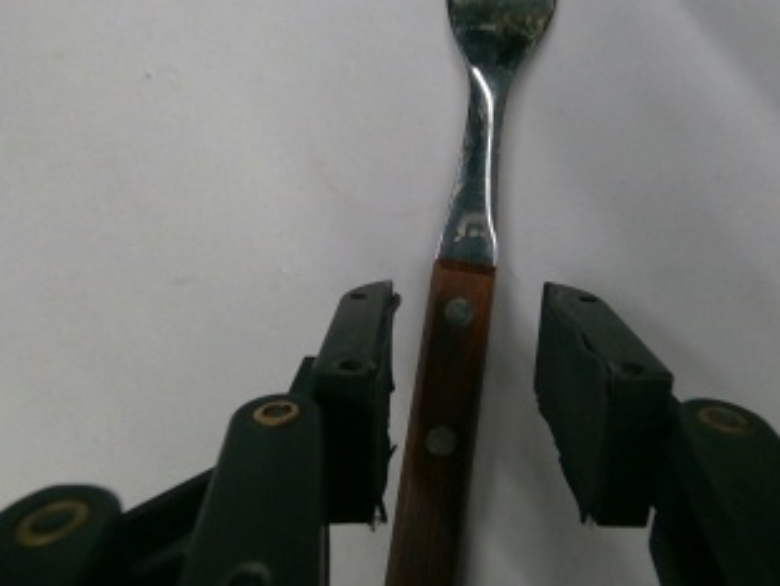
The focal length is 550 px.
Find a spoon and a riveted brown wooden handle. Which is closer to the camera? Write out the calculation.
Spoon: pixel (499, 11), depth ~ 11.6 cm
Riveted brown wooden handle: pixel (441, 441), depth ~ 9.4 cm
Depths: 9.4 < 11.6
Closer: riveted brown wooden handle
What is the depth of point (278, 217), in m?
0.12
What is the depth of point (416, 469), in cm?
9.3
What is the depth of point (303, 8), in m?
0.12
